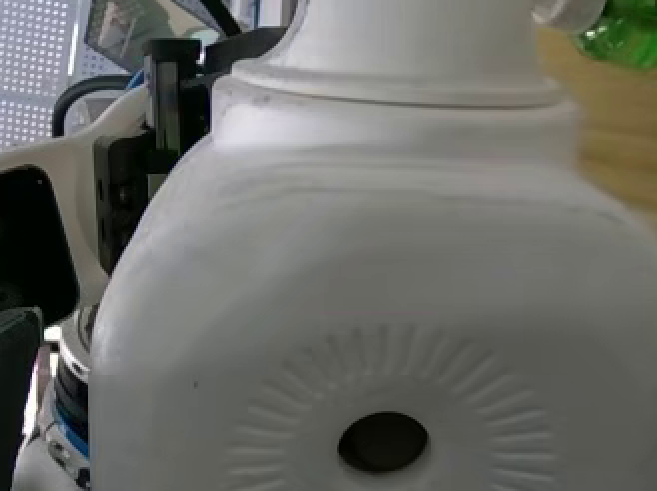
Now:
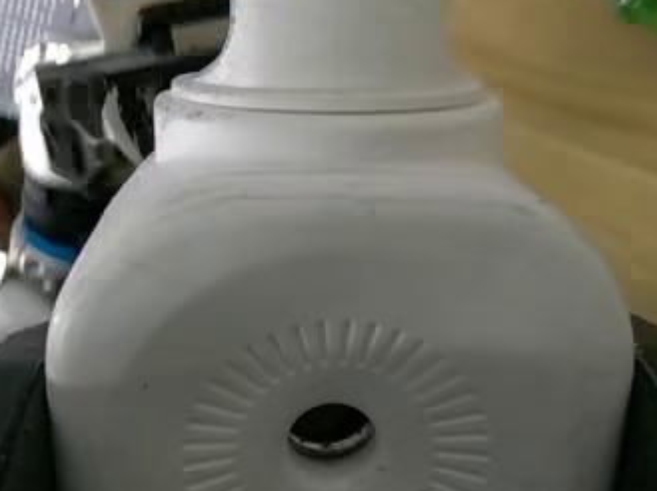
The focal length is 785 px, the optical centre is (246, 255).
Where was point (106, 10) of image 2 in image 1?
moved
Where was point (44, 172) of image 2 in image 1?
moved
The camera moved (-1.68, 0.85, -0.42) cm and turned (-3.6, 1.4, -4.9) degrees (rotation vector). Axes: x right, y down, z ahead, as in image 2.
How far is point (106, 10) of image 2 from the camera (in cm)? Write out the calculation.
Same point in image 1: it moved, so can't triangulate
Depth by eye: about 25.0 cm
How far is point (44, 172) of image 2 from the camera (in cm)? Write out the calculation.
Same point in image 1: it moved, so can't triangulate
Depth by eye: about 33.5 cm
